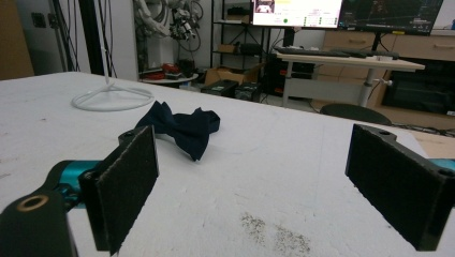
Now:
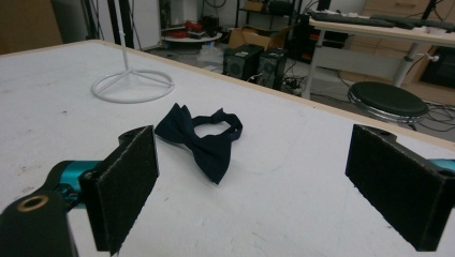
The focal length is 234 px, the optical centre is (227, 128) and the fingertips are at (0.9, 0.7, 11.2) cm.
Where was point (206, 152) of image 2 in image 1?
[187, 135]
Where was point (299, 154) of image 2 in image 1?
[275, 139]
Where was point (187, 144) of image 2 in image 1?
[168, 132]
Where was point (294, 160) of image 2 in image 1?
[270, 143]
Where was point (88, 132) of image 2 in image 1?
[68, 132]
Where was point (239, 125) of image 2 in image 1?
[217, 118]
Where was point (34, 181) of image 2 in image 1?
[11, 170]
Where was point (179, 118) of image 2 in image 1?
[160, 112]
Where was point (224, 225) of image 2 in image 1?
[207, 190]
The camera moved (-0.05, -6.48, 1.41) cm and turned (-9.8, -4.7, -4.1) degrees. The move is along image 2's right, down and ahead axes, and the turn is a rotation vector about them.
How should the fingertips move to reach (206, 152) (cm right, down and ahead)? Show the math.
Same point in image 1: (187, 135)
Lens distortion: small
Without the rotation = (187, 135) rotated by (9.8, 4.7, 4.1) degrees = (207, 93)
Disparity in y = 93 - 152 = -59 px
Pixels from centre = 93 - 128 = -35 px
Depth = (focal length * move down - pixels from centre * move ahead) / disparity = (234 * (-6.48) - (-35) * 1.41) / (-59) = (-1516.32 - (-49.35)) / (-59) = -1466.97 / (-59) = 24.9 cm
Right of the camera = (x - centre x) * depth / focal length = (206 - 227) * 24.9 / 234 = -2.2 cm
Down from the camera = (y - centre y) * depth / focal length = (152 - 128) * 24.9 / 234 = 2.6 cm
Offset = (right, down, depth) - fingertips = (-2.2, 2.6, 24.9) - (0.9, 0.7, 11.2) = (-3.1, 1.9, 13.7) cm
Between the fingers? no
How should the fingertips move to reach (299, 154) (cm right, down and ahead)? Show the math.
Same point in image 1: (275, 139)
Lens distortion: small
Without the rotation = (275, 139) rotated by (9.8, 4.7, 4.1) degrees = (296, 103)
Disparity in y = 103 - 154 = -51 px
Pixels from centre = 103 - 128 = -25 px
Depth = (focal length * move down - pixels from centre * move ahead) / disparity = (234 * (-6.48) - (-25) * 1.41) / (-51) = (-1516.32 - (-35.25)) / (-51) = -1481.07 / (-51) = 29.0 cm
Right of the camera = (x - centre x) * depth / focal length = (299 - 227) * 29.0 / 234 = 8.9 cm
Down from the camera = (y - centre y) * depth / focal length = (154 - 128) * 29.0 / 234 = 3.2 cm
Offset = (right, down, depth) - fingertips = (8.9, 3.2, 29.0) - (0.9, 0.7, 11.2) = (8.0, 2.5, 17.8) cm
Between the fingers? no
